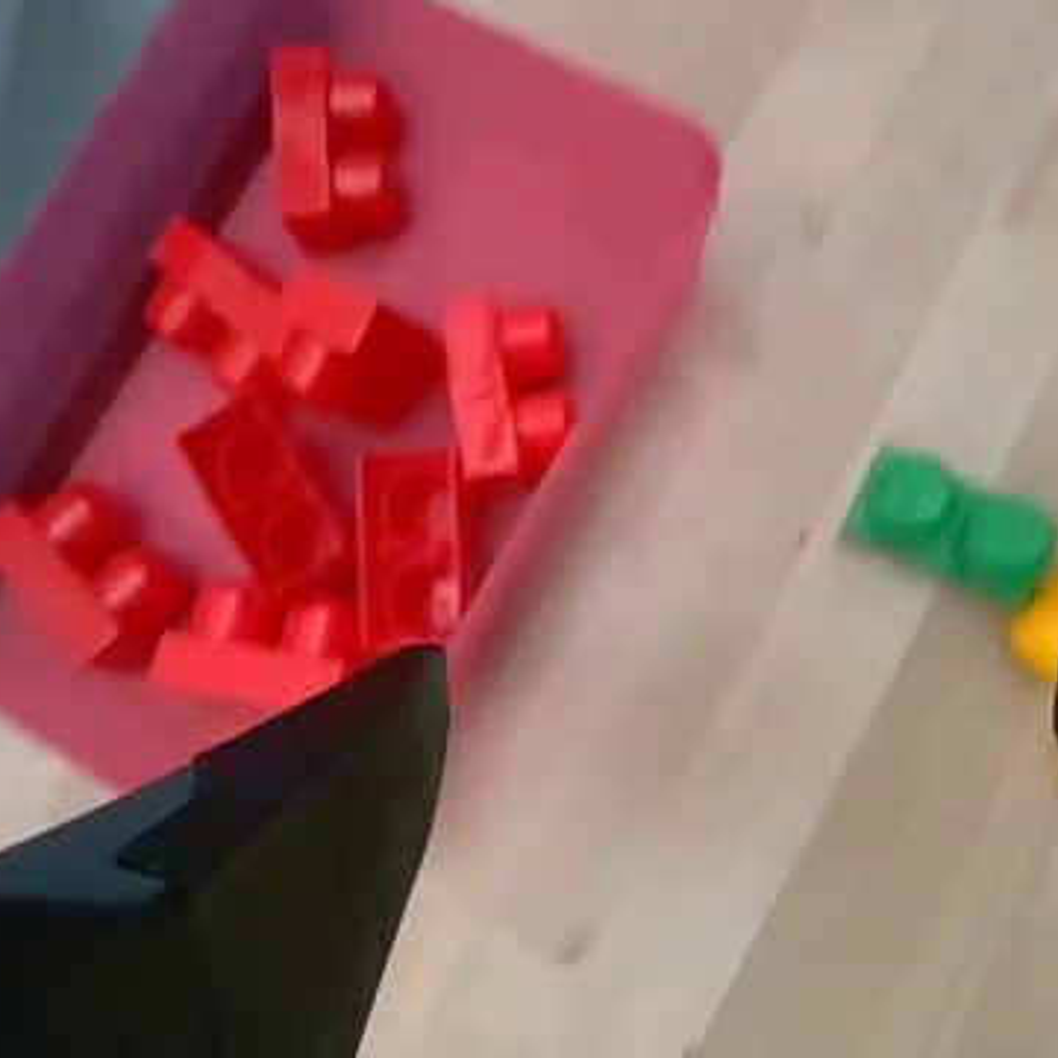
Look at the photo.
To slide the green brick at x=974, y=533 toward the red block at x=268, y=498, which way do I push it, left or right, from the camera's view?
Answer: Left
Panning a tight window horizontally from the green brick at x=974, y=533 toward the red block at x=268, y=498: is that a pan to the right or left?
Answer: Left
